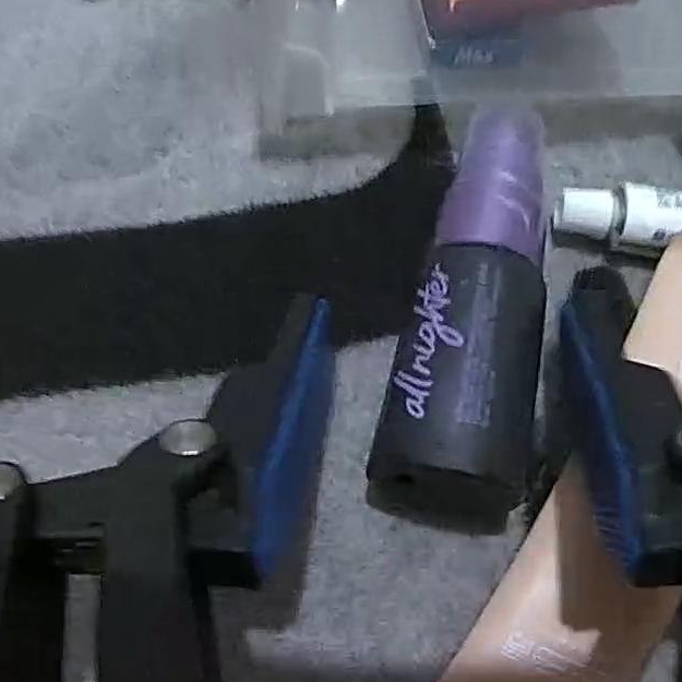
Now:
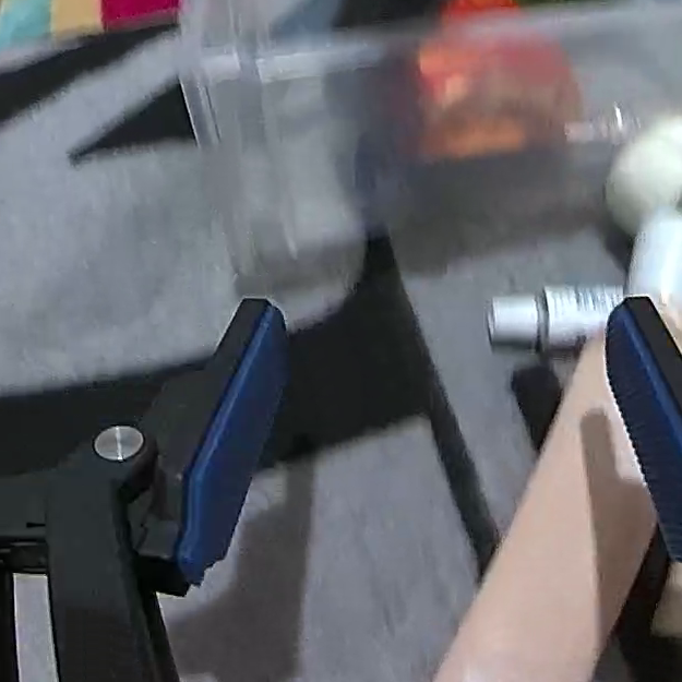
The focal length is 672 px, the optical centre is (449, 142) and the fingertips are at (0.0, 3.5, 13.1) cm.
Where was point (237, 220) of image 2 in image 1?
[271, 63]
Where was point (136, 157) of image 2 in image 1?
out of view
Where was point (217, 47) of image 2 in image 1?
out of view
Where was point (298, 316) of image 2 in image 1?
[328, 182]
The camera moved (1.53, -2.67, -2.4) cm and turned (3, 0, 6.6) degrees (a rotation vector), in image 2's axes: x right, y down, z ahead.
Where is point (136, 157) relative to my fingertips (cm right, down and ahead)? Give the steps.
In image 1: out of view, so can't triangulate
Estimated depth ~ 19.8 cm
Right of the camera ~ -10.0 cm
Down from the camera ~ 0.5 cm
From the fingertips = (right, down, depth) - fingertips = (-10.0, 0.5, 19.8) - (0.0, 3.5, 13.1) = (-10.0, -3.0, 6.7) cm
Is that point where the fingertips would close? no
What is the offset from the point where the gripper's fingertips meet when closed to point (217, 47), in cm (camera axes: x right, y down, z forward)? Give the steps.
In image 1: out of view, so can't triangulate
Estimated depth ~ 13.8 cm
Right of the camera ~ -5.0 cm
Down from the camera ~ -2.1 cm
From the fingertips = (right, down, depth) - fingertips = (-5.0, -2.1, 13.8) - (0.0, 3.5, 13.1) = (-5.0, -5.6, 0.7) cm
Is that point where the fingertips would close? no
